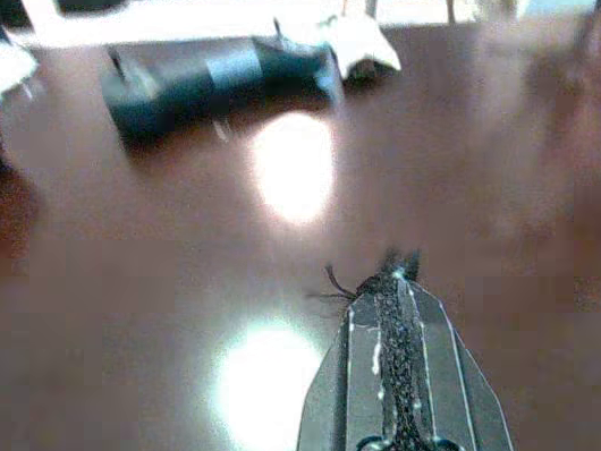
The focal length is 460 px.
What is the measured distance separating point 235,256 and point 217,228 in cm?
2.7

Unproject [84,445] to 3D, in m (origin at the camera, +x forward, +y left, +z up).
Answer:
(0.175, 0.080, -0.082)

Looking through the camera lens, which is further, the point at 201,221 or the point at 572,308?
the point at 201,221

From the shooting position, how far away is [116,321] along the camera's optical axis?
215 mm

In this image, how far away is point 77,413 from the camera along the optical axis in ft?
0.605

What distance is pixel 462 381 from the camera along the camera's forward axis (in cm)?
7.5

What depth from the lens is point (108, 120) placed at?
0.377 meters

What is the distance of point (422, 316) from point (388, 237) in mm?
158

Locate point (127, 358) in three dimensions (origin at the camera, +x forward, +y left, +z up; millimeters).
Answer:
(201, 73, -57)

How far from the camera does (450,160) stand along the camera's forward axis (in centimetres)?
29.6

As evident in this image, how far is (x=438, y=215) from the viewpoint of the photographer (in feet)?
0.839

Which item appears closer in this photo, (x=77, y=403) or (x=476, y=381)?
(x=476, y=381)

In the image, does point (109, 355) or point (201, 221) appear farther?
point (201, 221)

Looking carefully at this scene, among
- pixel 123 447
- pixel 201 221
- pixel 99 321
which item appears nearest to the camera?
pixel 123 447

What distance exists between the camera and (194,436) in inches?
6.93

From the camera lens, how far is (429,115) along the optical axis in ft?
1.132

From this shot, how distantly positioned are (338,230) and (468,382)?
0.179 metres

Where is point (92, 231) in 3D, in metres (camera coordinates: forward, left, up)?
(0.269, 0.118, -0.003)

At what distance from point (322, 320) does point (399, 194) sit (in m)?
0.100

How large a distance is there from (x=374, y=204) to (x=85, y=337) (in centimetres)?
16.2

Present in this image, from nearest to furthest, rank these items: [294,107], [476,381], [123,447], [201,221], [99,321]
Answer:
[476,381]
[123,447]
[99,321]
[201,221]
[294,107]

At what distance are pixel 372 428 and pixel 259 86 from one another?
13.63 inches

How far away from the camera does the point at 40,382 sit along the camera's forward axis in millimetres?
195
